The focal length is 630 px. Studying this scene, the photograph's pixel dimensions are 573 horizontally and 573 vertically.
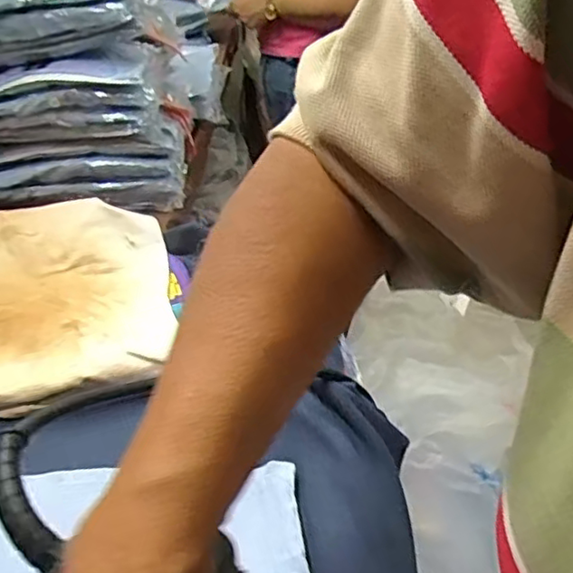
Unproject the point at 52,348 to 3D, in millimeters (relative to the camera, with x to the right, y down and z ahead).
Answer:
(-189, 50, 508)

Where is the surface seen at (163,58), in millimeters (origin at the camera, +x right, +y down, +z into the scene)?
(-150, -277, 768)

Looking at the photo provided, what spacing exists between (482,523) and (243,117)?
1.888 meters

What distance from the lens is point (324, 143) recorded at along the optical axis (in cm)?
23.6

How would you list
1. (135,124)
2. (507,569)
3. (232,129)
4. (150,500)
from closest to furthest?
(150,500) → (507,569) → (135,124) → (232,129)

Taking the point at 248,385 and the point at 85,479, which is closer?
the point at 248,385

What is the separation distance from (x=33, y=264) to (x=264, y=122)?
196.7cm

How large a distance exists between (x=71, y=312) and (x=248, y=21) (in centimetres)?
92.5

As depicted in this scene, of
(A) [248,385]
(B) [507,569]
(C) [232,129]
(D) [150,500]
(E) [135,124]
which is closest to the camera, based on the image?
(D) [150,500]

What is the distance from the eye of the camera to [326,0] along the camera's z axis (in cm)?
123.5

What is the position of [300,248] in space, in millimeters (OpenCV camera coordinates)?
(5, -14, 233)

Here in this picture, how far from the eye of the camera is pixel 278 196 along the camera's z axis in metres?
0.241

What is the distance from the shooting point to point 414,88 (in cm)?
20.8

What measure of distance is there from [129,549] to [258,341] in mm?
76

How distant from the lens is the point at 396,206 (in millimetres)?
230

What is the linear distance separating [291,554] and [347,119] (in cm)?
25.6

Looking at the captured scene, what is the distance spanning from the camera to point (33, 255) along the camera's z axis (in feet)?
2.033

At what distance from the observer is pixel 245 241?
236 millimetres

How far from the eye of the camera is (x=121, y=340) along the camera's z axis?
0.501 meters

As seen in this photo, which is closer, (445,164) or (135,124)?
(445,164)

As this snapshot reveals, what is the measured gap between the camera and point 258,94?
2539mm

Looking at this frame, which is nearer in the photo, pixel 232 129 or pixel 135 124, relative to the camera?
pixel 135 124

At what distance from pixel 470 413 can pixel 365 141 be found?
0.971 metres
